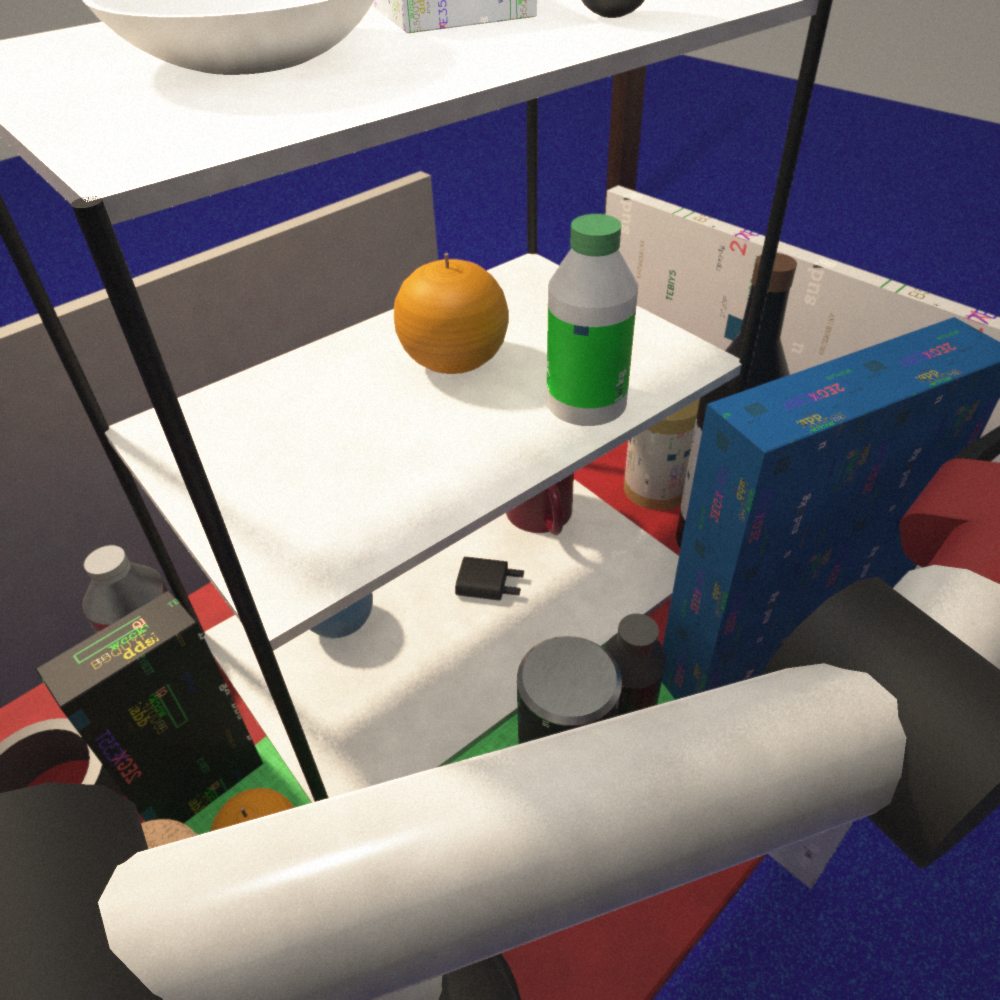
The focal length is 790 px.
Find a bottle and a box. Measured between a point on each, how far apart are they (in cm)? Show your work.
Bottle: pixel (591, 325), depth: about 48.9 cm
Box: pixel (815, 492), depth: about 50.3 cm
Offset in the image plane: about 17.7 cm
Depth offset = 50.3 - 48.9 = 1.4 cm
Straight-line distance = sqrt(offset in the image plane^2 + depth offset^2) = sqrt(17.7^2 + 1.4^2) = 17.8 cm
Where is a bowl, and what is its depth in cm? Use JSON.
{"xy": [232, 32], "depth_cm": 31.4}
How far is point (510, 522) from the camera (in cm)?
81.2
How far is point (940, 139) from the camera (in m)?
3.874
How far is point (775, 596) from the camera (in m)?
0.569
